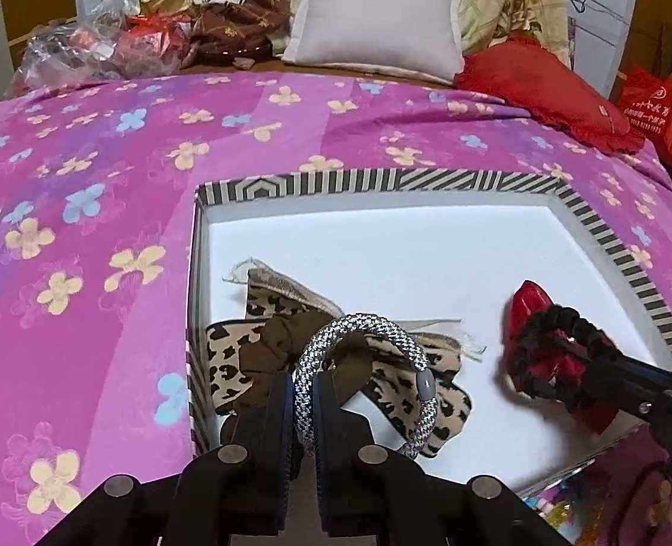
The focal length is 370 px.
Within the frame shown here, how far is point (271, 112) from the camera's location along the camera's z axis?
16.00 inches

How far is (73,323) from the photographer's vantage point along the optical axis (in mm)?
185

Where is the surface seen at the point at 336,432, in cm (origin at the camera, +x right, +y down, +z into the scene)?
(0.1, 4.1, 8.9)

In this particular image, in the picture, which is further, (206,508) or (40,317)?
(40,317)

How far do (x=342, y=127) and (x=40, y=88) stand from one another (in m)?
0.647

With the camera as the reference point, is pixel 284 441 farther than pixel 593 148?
No

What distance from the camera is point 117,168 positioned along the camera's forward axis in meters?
0.303

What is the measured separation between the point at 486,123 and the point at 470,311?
372mm

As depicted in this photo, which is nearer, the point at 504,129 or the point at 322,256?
the point at 322,256

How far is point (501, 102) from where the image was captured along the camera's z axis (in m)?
0.540

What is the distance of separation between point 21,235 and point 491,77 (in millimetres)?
789

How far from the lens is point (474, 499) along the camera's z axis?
0.062 meters

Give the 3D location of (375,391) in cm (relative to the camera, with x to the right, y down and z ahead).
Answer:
(2.0, 5.8, 17.3)

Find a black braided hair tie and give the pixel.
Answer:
[551,330]

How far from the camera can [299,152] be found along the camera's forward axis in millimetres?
329

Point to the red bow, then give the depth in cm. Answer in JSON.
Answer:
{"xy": [530, 306], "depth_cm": 20.4}

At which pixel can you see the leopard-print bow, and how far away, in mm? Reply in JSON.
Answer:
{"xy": [245, 360], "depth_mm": 151}

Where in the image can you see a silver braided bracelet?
(382, 342)

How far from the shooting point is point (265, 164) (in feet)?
1.019

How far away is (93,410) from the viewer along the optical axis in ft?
0.495

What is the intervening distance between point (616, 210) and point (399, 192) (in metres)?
0.325

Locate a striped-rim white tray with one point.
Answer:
(626, 258)
